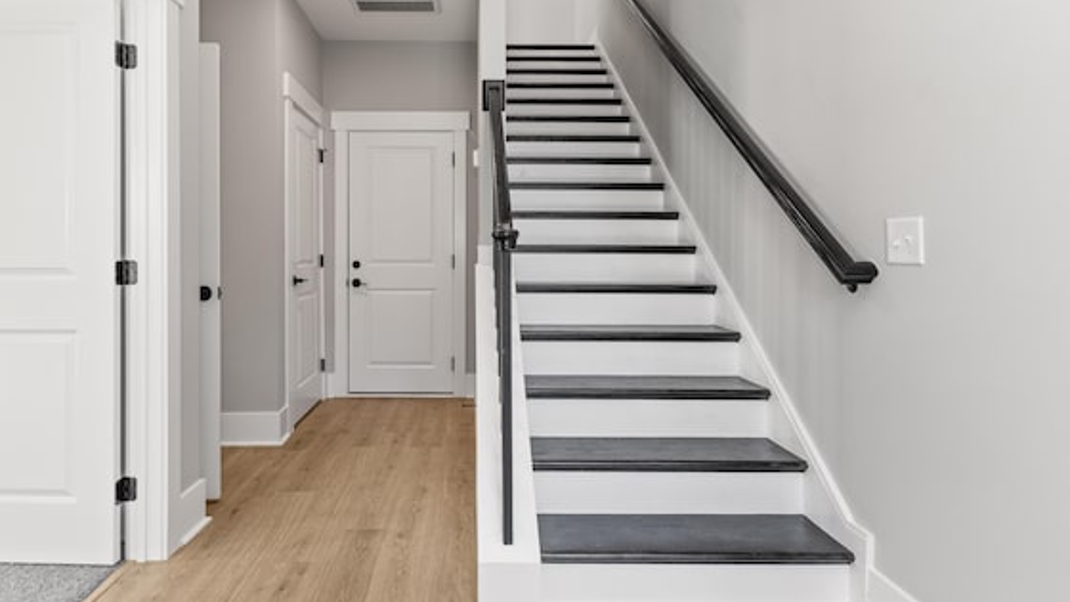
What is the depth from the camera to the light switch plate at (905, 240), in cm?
184.5
